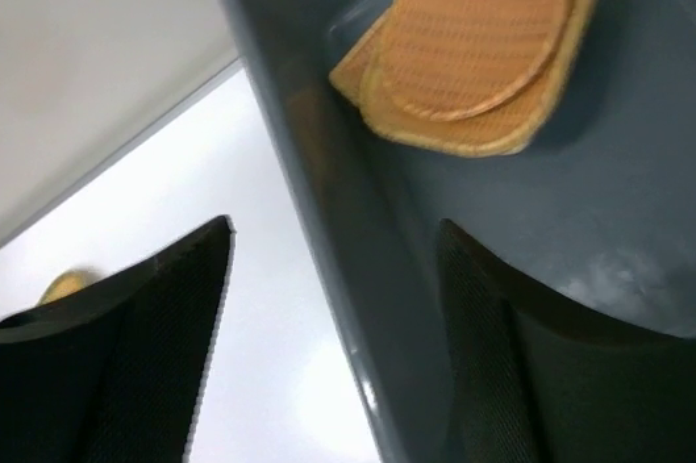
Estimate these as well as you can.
Query: Test item: indicate whether the round woven plate at column 476, row 20 is located left or right of the gripper.
Result: right
Query: Which side of the fingers is the plastic bin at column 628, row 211 on, and how far over (centimetres)? Number only. Count right as positive.
Result: 22.6
Query: How far forward along the tool axis does the plastic bin sit relative to the gripper's fingertips (centimetres)? Number only.
Result: 15.6
Query: Is the tan woven plate at column 500, row 132 further left than the gripper is? Yes or no?
Result: No
Query: how much further does the gripper need to advance to be level with the round woven plate at column 476, row 20
Report lengths in centimetres. Number only.
Result: 30.8
